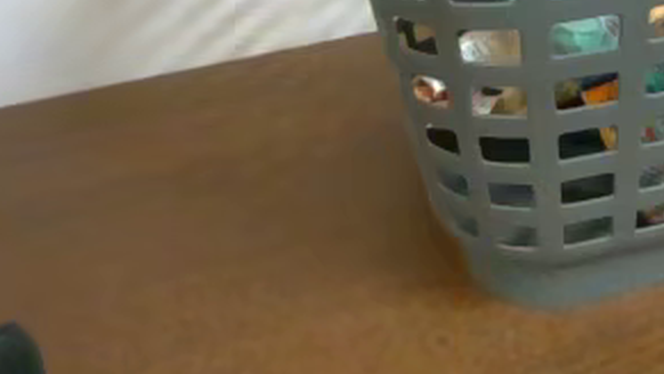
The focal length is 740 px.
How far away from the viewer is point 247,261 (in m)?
0.41

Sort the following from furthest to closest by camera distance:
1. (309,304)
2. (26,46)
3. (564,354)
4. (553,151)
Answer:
(26,46), (309,304), (564,354), (553,151)

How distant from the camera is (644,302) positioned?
32.5cm

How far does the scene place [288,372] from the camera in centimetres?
34.1

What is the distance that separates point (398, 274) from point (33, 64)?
39.1cm

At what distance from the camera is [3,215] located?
19.51 inches

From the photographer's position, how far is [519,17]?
231mm

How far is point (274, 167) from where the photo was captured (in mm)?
481

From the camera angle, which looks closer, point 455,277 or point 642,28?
point 642,28

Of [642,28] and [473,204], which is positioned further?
[473,204]

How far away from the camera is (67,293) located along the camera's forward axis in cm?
42.0

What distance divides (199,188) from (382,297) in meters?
0.16

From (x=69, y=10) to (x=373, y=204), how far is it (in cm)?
32.0

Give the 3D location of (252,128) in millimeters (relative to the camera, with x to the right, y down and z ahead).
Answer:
(-53, -41, 525)

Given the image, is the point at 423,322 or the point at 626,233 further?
the point at 423,322

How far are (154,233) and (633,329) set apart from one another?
26.8 cm

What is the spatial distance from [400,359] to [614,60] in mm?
164

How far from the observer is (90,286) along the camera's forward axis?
0.42 metres

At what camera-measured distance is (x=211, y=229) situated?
1.441ft

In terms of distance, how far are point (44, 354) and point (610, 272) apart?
27.4cm

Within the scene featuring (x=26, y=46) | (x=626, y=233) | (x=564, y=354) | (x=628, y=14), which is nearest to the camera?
(x=628, y=14)

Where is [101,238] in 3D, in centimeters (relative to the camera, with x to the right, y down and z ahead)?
(-12.8, 2.8, 45.5)

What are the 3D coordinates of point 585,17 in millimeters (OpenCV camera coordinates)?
(82, -55, 227)
